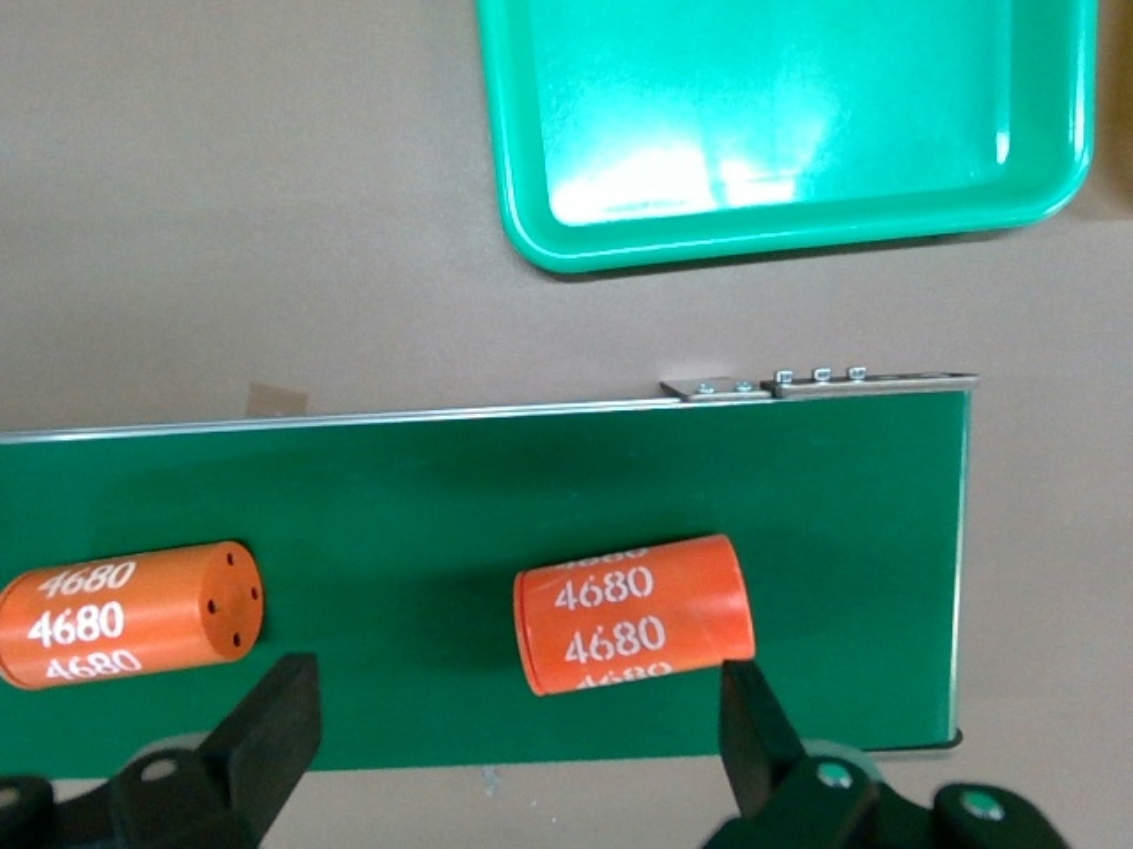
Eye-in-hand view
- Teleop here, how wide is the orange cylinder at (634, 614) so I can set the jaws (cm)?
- Around 4 cm across.
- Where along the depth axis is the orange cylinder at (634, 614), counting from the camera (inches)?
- Its depth is about 9 in.
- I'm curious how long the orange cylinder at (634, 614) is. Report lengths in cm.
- Roughly 8 cm at its longest.
